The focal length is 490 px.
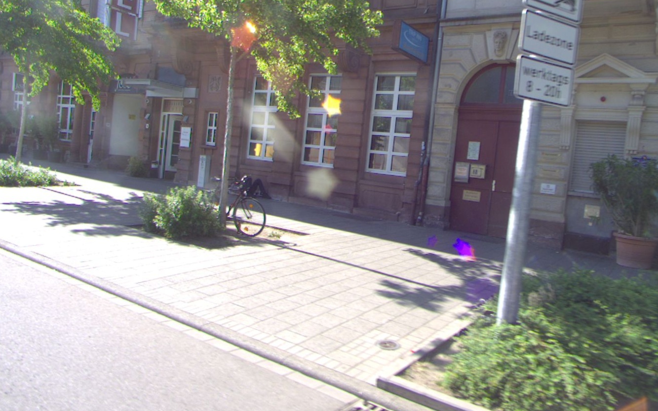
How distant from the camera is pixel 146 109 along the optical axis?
743 inches

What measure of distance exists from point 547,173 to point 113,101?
17567mm

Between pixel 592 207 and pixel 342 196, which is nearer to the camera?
pixel 592 207

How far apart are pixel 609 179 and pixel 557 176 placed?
1.28 meters

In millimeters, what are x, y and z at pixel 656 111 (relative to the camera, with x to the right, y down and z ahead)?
(6317, -1740, 8762)

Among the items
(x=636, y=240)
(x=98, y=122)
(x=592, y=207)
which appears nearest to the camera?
(x=636, y=240)

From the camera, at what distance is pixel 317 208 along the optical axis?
13.7 meters

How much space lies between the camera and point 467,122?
11.5 m

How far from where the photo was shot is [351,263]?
7256 mm

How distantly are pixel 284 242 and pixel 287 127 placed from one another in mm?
6676

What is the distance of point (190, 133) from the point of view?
17.3 metres

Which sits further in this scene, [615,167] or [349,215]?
[349,215]

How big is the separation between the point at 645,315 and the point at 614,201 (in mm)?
5579

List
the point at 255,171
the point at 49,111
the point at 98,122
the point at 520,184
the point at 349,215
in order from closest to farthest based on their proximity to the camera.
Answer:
the point at 520,184 < the point at 349,215 < the point at 255,171 < the point at 98,122 < the point at 49,111

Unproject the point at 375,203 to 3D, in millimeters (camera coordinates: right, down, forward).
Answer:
(1249, -67, 12866)

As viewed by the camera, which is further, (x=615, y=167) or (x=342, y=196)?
(x=342, y=196)

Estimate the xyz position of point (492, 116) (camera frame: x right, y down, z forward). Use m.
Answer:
(3.86, -2.02, 11.08)

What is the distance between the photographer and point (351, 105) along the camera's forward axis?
1311cm

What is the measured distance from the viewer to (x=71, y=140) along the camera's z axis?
21636mm

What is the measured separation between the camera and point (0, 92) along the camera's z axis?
1023 inches

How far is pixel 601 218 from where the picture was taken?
9150 mm

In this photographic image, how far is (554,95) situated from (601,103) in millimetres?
6866

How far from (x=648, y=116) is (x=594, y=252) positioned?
280 cm
